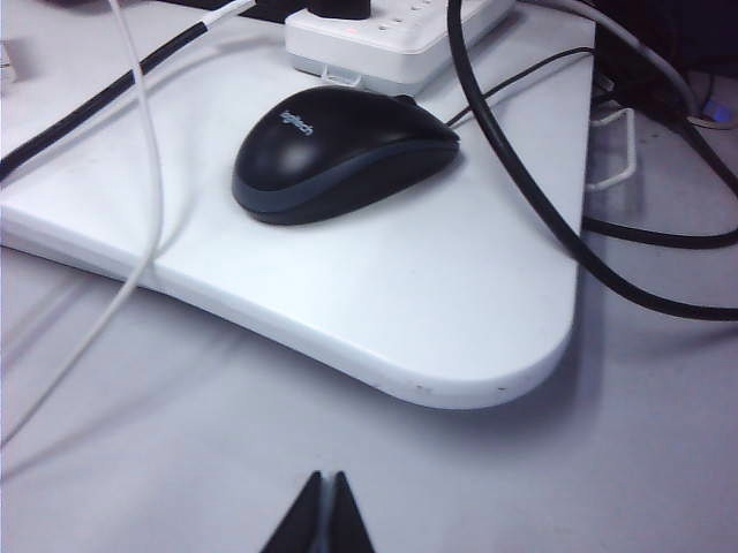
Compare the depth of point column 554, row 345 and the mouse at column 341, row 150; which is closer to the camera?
point column 554, row 345
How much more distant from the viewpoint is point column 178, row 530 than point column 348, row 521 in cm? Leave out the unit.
9.1
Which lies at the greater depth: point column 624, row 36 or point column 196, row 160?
point column 624, row 36
